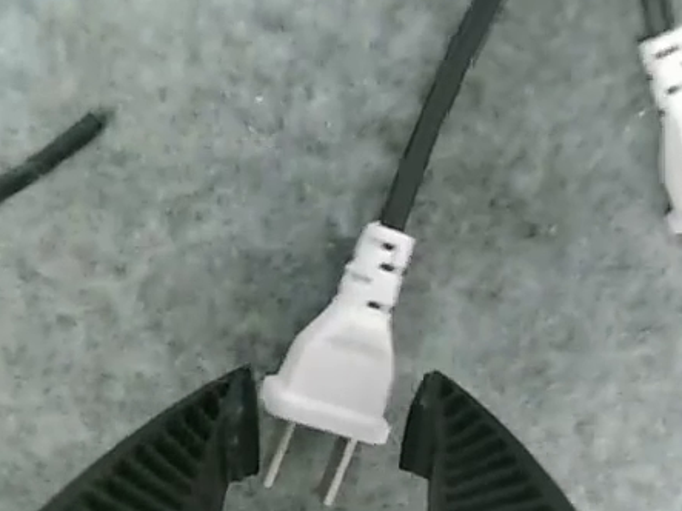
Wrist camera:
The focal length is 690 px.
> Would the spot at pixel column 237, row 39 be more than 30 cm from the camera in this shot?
No
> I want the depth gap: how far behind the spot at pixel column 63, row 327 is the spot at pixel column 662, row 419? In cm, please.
3.0 cm
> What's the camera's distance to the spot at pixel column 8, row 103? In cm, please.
12.3 cm
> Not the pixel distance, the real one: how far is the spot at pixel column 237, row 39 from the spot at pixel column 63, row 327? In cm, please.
6.3 cm
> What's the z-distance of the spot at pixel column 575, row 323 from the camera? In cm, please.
15.1 cm
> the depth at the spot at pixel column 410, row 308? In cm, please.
14.3 cm
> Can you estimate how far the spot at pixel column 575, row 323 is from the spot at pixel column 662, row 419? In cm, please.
3.2 cm
